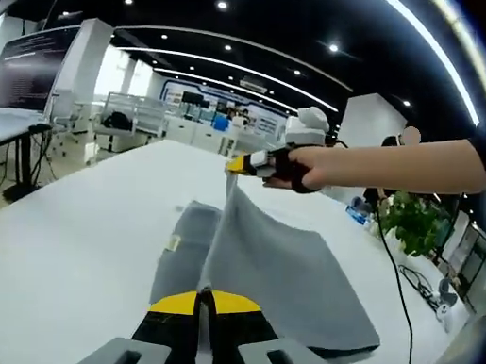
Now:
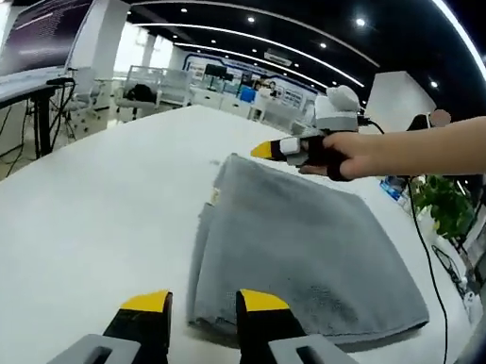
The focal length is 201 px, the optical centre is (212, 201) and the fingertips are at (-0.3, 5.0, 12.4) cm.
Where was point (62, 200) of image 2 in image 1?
[47, 239]
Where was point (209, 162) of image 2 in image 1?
[172, 207]
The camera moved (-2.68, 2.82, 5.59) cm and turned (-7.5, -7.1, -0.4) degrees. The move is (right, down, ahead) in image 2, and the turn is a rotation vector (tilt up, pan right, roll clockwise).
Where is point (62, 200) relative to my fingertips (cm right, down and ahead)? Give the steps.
Same point in image 1: (47, 239)
Lens distortion: too large to triangulate
Depth ≈ 17.9 cm
Right of the camera ≈ -16.8 cm
Down from the camera ≈ -0.1 cm
Offset = (right, down, depth) − fingertips = (-16.8, -0.1, 17.9) − (-0.3, 5.0, 12.4) = (-16.5, -5.1, 5.5) cm
Between the fingers? no
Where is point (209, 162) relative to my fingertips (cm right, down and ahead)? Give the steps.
Same point in image 1: (172, 207)
Lens distortion: small
Without the rotation = (172, 207) rotated by (7.5, 7.1, 0.4) degrees = (197, 181)
Parallax in y = 181 − 162 = 19 px
Pixels from centre = 181 − 201 = -20 px
Depth = (focal length × move down − pixels from centre × move ahead) / parallax = (201 × 2.82 − (-20) × 5.59) / 19 = (566.82 − (-111.8)) / 19 = 678.62 / 19 = 35.7 cm
Right of the camera ≈ -0.7 cm
Down from the camera ≈ -7.0 cm
Offset = (right, down, depth) − fingertips = (-0.7, -7.0, 35.7) − (-0.3, 5.0, 12.4) = (-0.4, -12.0, 23.3) cm
Between the fingers? no
